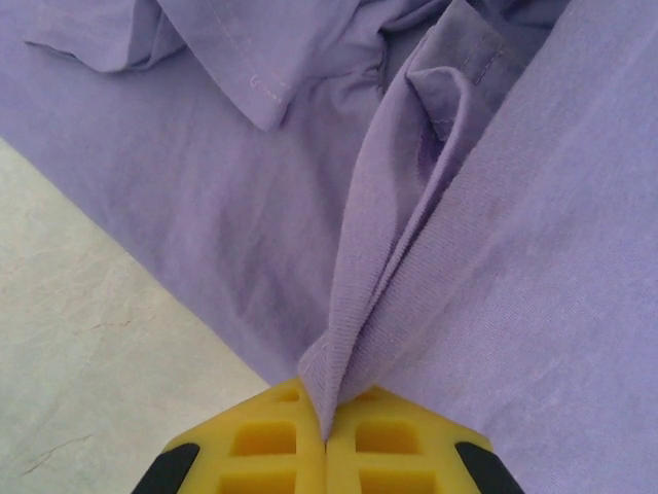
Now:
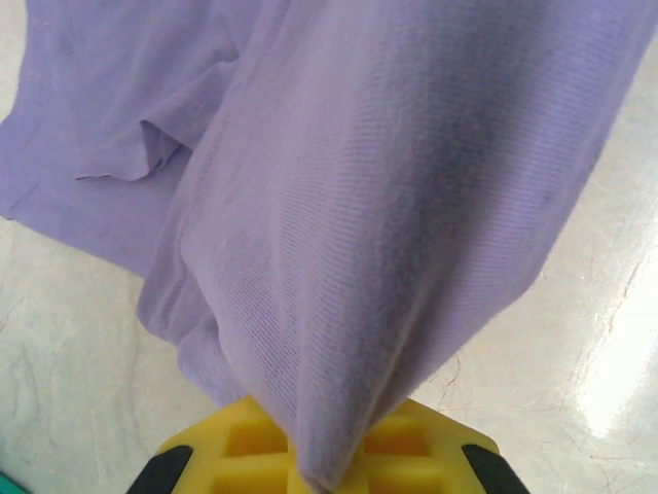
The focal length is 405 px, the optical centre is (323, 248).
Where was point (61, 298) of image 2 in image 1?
hidden
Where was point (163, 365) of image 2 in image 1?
out of view
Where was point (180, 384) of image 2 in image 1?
out of view
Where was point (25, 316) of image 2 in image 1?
[83, 464]
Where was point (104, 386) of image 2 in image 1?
out of view
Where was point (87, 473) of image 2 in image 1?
out of view
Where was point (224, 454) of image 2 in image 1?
on the gripper
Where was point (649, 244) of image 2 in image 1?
out of view
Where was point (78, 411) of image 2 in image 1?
out of view
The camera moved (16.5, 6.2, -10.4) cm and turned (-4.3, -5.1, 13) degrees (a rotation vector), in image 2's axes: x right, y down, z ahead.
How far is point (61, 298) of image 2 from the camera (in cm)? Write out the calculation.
In image 1: hidden, so can't triangulate
Depth ≈ 30.8 cm
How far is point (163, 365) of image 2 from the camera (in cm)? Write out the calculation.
In image 1: out of view, so can't triangulate
Depth ≈ 28.1 cm
